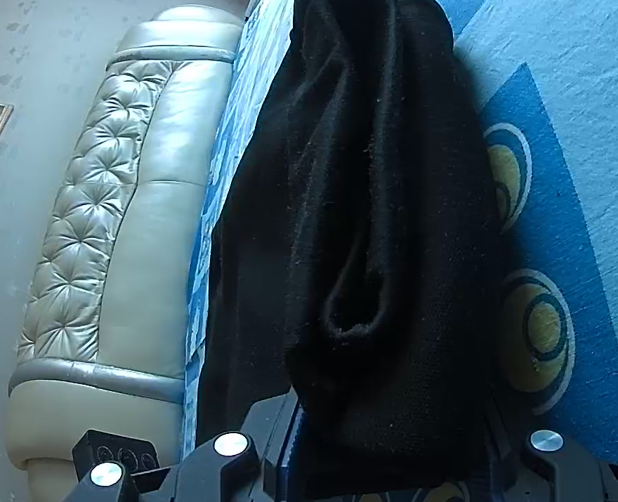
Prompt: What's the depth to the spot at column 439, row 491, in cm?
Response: 11.1 centimetres

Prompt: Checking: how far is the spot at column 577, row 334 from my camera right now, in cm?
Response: 7.9 centimetres

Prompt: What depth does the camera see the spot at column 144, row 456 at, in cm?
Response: 38.3 centimetres

